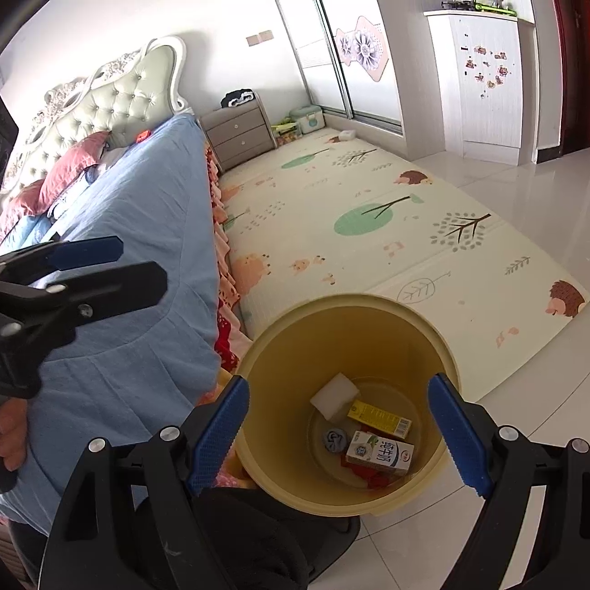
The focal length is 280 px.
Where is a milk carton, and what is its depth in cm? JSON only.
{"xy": [381, 453], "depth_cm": 43.9}
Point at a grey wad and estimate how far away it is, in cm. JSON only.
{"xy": [333, 441], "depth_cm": 49.0}
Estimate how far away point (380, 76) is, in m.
0.975
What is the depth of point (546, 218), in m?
0.755
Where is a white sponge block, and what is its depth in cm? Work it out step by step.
Location: (335, 395)
Opposite edges: (320, 413), (353, 383)
Apparent size = sqrt((353 - 320)^2 + (413 - 383)^2) = 45 px
True size: about 8.4 cm
Distance = focal length * true size / apparent size = 280 * 8.4 / 45 = 52.3 cm
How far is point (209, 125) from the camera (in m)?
1.384
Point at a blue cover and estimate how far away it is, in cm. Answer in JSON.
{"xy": [128, 256], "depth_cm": 27.7}
